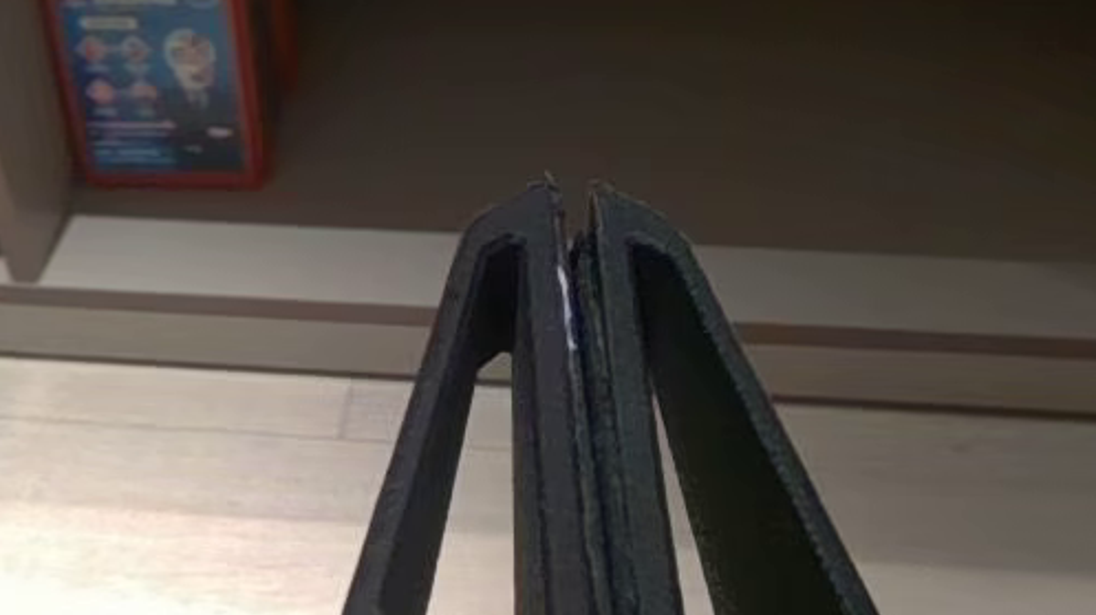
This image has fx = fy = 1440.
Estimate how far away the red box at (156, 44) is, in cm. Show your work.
Physical size ≈ 13.9 cm
Opposite edges: (58, 57), (259, 31)
Size in the image = √((259 - 58)² + (57 - 31)²) = 203 px
Distance = focal length · physical size / size in the image = 1440 · 13.9 / 203 = 98.6 cm
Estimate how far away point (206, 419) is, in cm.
97.1
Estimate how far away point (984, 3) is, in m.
1.164
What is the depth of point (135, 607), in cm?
86.9
